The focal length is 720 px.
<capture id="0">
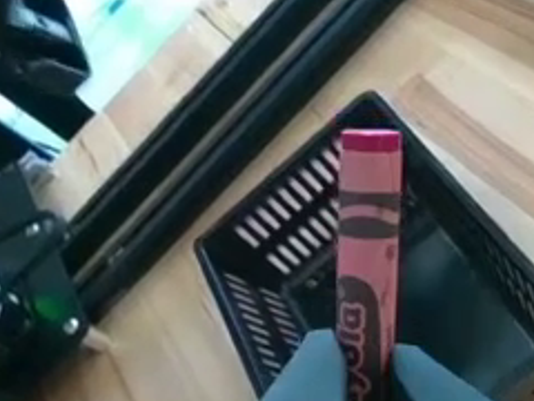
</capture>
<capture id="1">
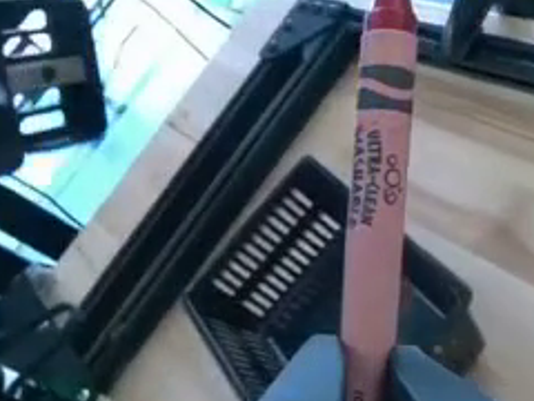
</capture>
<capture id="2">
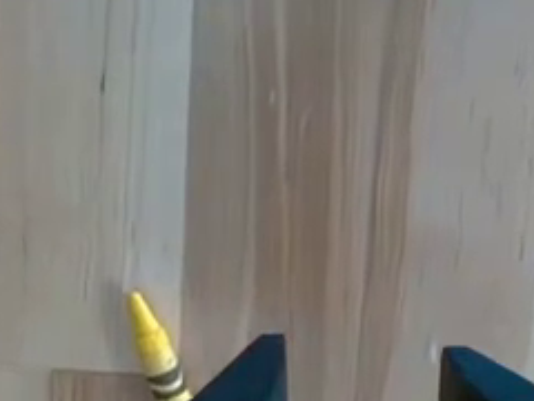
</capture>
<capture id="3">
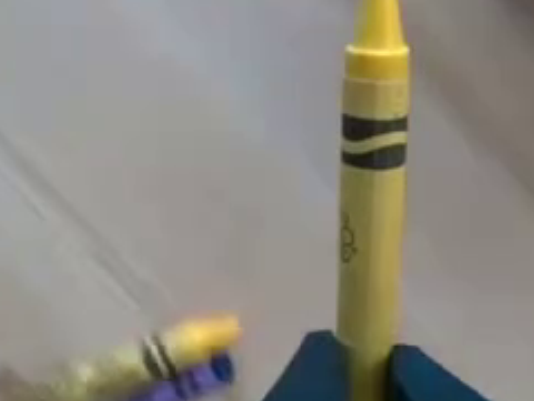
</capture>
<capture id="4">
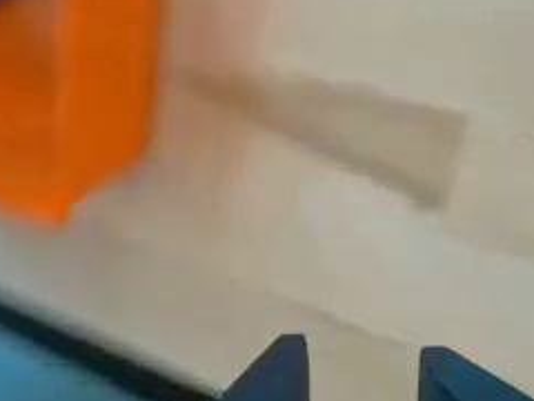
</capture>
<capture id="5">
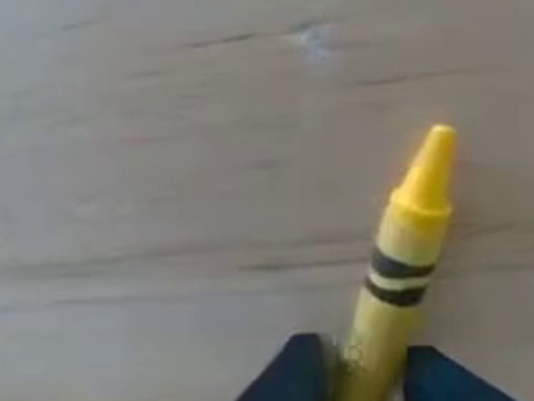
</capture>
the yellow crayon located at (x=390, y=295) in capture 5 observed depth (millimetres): 88
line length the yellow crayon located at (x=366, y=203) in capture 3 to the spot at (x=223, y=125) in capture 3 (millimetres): 75
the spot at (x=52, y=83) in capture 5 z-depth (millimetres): 91
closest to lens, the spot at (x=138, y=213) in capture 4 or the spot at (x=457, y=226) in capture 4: spot at (x=457, y=226) in capture 4
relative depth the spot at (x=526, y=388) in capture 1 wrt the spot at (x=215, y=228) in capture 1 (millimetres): -207
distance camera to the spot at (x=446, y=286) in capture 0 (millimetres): 312
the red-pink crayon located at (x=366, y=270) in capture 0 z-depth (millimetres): 98
